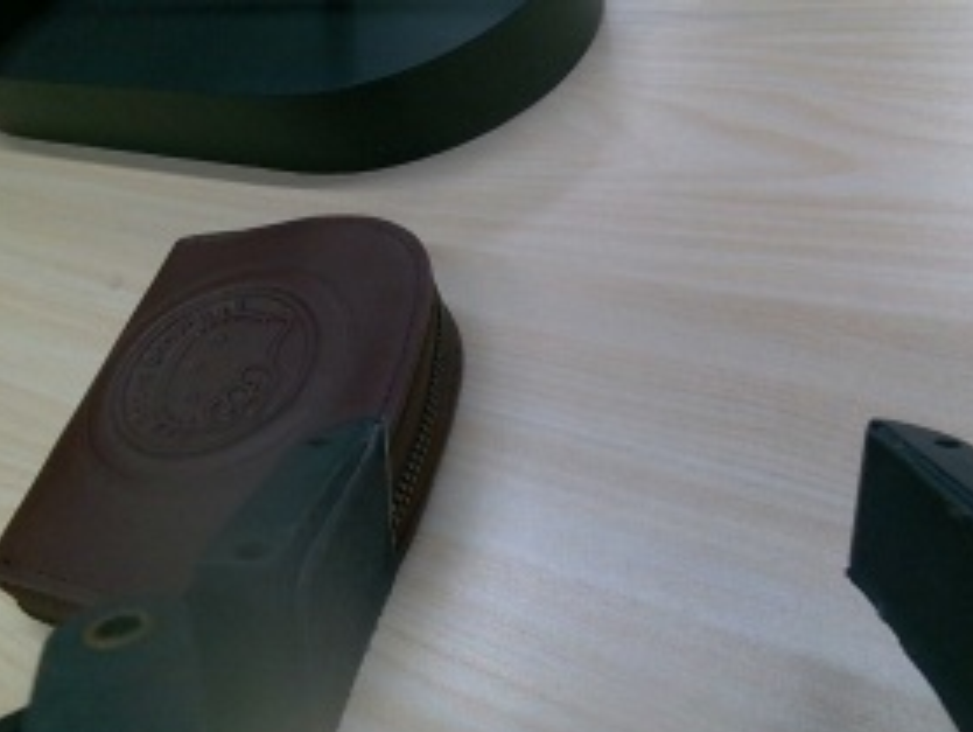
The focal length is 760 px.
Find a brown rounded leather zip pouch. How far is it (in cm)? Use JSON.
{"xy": [285, 341], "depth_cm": 17.1}
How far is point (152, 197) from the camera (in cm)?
26.0
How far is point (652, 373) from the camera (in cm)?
17.9
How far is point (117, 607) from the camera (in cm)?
6.7
